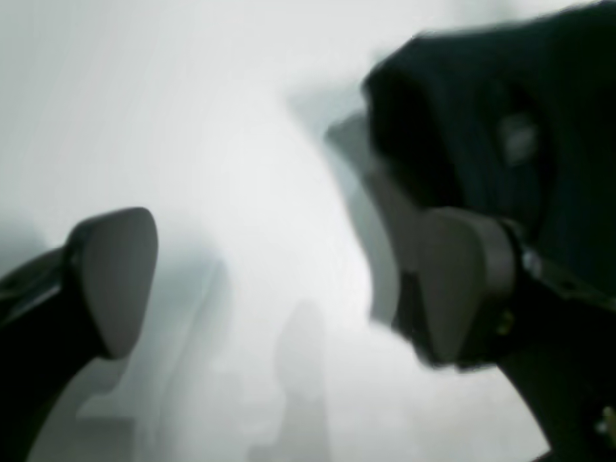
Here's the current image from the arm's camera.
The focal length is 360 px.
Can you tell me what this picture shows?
Two dark gripper fingers are held over a pale, shadowed surface, with a blurry black object at the upper right.

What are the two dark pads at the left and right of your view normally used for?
grasping and holding objects

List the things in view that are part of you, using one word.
Gripper

So how far away from us is pixel column 192, row 163 in this picture? No need to be exact.
About 180 millimetres.

Estimate the camera's range to the point near column 555, row 126. No need to be exact.
About 181 millimetres.

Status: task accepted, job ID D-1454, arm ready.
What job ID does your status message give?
The job ID is D-1454.

